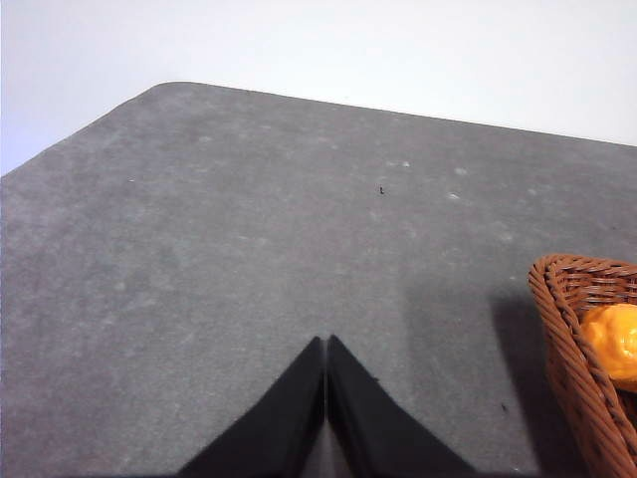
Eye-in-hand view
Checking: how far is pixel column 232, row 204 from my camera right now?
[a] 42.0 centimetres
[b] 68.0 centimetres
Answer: a
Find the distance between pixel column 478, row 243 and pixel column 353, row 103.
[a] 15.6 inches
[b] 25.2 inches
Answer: a
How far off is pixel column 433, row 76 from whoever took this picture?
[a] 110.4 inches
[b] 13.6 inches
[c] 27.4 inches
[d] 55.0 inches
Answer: c
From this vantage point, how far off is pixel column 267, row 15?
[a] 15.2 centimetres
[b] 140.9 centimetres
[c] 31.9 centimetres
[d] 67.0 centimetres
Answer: d
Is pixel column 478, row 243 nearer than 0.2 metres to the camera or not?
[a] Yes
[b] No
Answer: b
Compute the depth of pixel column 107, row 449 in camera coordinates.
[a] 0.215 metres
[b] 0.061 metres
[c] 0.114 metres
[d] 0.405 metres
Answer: a
